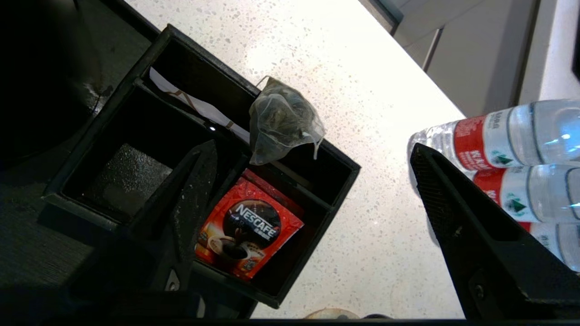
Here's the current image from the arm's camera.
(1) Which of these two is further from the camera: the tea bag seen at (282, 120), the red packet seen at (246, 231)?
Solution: The farther one is the red packet.
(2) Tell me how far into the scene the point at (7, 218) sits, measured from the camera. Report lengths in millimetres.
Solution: Estimated at 196 millimetres.
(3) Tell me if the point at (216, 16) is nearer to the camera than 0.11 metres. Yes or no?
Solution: no
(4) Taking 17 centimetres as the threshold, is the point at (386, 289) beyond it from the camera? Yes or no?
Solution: yes
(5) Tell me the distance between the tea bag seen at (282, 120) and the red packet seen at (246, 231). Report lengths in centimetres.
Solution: They're about 10.9 centimetres apart.
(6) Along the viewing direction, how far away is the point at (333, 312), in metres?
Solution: Somewhere near 0.297 metres.
